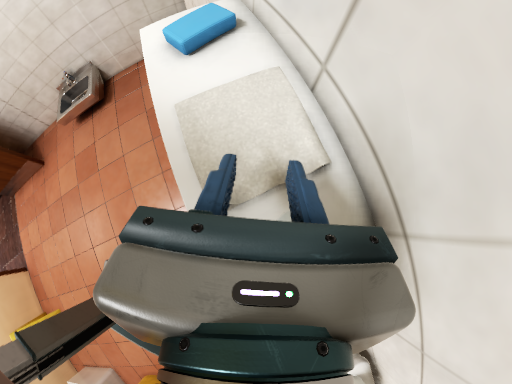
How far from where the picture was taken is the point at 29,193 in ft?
3.595

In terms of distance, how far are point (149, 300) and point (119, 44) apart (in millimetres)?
1805

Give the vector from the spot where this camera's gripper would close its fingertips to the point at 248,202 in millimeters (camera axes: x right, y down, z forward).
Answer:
(-13, 31, 55)

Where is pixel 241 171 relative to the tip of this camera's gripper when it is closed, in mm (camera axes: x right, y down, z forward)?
(-20, -2, 54)

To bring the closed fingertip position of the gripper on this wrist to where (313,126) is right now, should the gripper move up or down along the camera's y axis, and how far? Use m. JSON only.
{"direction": "up", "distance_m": 0.059}

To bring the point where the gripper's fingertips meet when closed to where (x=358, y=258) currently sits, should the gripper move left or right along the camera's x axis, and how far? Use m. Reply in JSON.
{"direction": "right", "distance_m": 0.033}

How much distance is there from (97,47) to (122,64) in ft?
1.015

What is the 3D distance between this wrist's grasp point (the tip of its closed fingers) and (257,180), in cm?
5.5

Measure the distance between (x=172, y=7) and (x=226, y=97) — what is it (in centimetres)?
150.5

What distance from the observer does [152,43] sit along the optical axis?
242 mm

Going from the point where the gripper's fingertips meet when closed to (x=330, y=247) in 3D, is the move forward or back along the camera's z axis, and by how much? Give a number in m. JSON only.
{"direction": "back", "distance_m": 0.094}

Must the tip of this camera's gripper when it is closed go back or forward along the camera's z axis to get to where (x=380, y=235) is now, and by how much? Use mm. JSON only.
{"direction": "back", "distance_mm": 87}

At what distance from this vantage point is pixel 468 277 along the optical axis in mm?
88

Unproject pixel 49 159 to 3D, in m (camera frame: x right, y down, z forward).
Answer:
(-1.895, -0.298, 1.145)

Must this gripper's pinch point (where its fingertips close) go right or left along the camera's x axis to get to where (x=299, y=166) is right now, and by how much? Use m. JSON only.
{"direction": "right", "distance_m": 0.028}

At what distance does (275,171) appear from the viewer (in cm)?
22.0

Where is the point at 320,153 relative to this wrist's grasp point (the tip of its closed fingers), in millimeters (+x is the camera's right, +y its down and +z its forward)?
(67, -23, 53)

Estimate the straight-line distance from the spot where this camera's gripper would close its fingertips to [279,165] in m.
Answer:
0.062

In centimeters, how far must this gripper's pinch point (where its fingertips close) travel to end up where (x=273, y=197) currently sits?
6.4

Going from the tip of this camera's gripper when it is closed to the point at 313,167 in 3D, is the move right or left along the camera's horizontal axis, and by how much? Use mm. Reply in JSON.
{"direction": "right", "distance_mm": 58}
